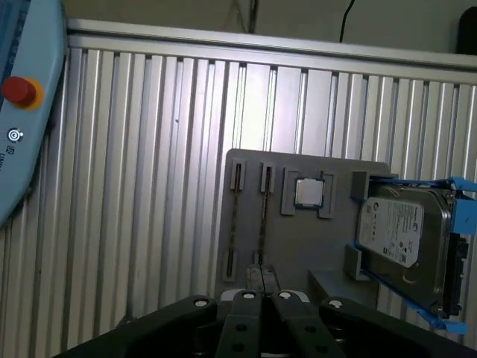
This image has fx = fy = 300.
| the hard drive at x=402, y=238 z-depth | 27.4 centimetres. |
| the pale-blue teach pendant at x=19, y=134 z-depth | 33.3 centimetres. |
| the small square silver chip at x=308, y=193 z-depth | 35.6 centimetres. |
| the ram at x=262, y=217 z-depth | 36.4 centimetres. |
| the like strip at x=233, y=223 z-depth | 36.3 centimetres. |
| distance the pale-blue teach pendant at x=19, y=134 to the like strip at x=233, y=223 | 26.8 centimetres. |
